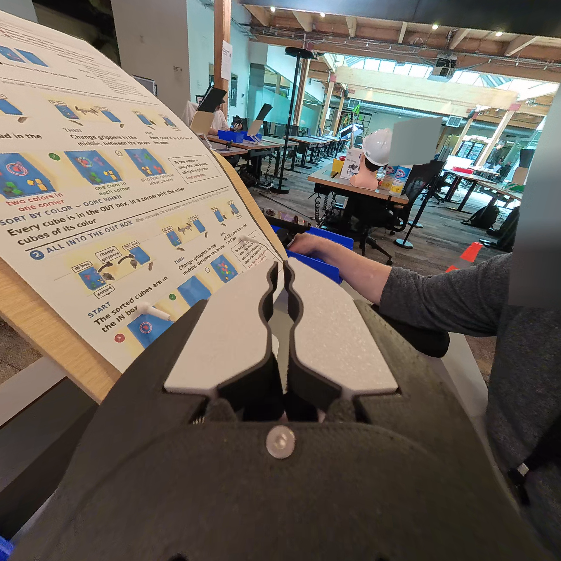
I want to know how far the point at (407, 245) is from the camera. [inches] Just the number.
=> 120.8
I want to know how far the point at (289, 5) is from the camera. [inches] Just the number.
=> 127.8
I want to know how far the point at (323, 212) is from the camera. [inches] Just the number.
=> 143.9
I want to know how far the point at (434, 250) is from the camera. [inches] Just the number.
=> 124.2
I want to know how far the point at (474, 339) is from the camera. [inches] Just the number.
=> 71.0
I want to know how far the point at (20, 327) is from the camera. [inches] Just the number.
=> 5.5
